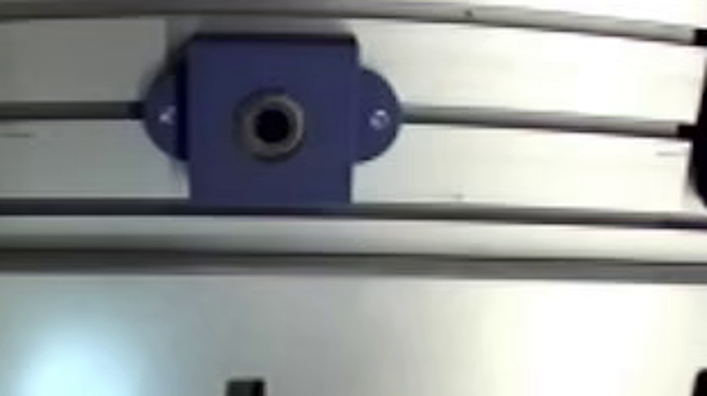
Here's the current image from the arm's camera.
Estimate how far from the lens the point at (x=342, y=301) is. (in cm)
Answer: Depth: 43.9 cm.
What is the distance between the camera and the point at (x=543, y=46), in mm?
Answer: It's about 409 mm away.
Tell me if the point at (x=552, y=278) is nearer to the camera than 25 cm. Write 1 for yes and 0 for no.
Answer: 0
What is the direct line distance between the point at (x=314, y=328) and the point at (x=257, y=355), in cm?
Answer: They're about 3.4 cm apart.
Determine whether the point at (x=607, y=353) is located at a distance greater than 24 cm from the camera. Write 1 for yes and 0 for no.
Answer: 1
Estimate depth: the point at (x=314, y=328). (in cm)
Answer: 44.4 cm from the camera.
